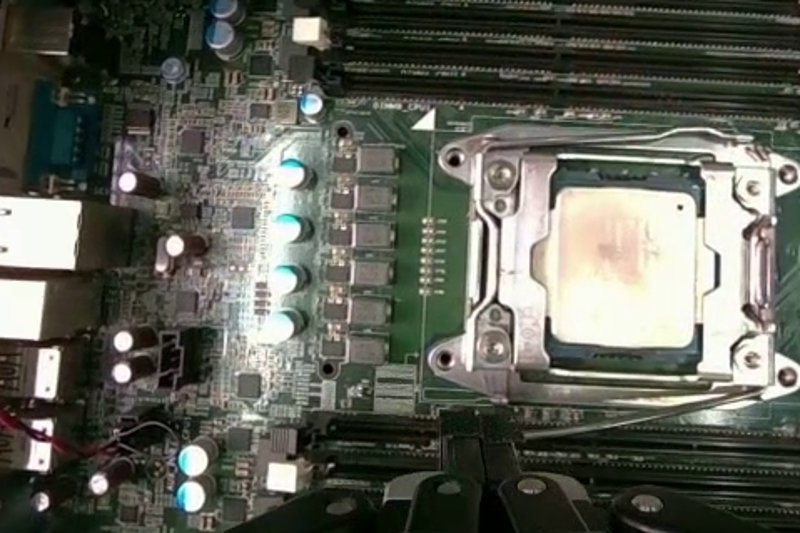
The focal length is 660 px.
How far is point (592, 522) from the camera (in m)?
0.097
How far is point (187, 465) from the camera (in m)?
0.172
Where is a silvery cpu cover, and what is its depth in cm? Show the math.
Pixel: (493, 259)
Edges: (467, 268), (775, 271)
Size in pixels = √((775 - 467)² + (271 - 268)²) = 308 px
Real size ≈ 8.3 cm
Distance = focal length × real size / size in pixels = 660 × 8.3 / 308 = 17.8 cm
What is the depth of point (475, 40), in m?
0.189
